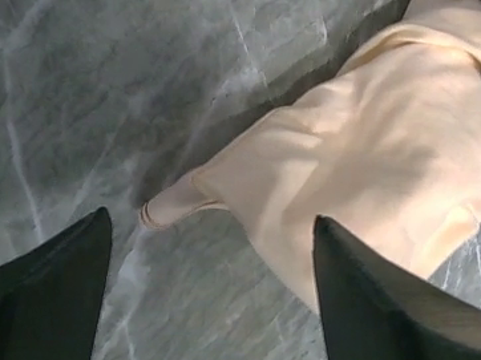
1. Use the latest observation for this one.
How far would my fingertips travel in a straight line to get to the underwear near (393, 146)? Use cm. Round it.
Roughly 7 cm.
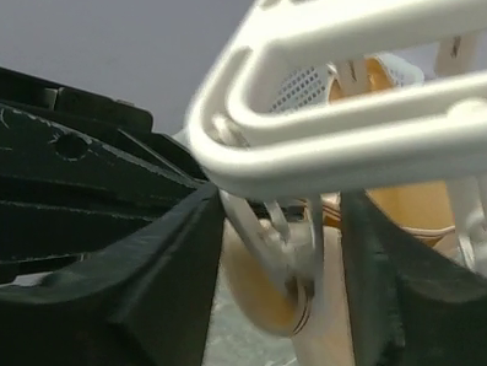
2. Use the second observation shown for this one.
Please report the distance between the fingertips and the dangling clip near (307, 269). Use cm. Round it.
Roughly 3 cm.
